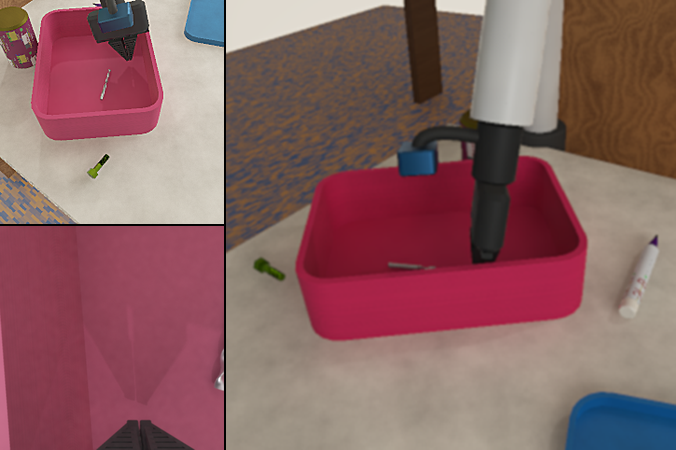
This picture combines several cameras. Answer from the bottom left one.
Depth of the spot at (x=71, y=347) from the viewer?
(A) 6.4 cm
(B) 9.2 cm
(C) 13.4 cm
(C) 13.4 cm

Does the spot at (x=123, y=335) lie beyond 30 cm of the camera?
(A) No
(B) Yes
(A) No

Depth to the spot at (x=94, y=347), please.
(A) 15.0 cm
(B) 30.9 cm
(A) 15.0 cm

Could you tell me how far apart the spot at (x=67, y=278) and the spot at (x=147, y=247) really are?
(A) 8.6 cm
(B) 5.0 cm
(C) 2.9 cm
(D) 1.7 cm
(B) 5.0 cm

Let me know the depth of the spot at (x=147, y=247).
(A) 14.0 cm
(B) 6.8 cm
(A) 14.0 cm

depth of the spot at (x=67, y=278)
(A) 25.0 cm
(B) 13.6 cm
(B) 13.6 cm

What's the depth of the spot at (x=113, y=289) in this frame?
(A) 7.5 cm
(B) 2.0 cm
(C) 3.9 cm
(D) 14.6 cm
(D) 14.6 cm

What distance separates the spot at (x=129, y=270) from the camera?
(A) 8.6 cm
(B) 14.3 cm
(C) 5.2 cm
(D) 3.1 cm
(B) 14.3 cm

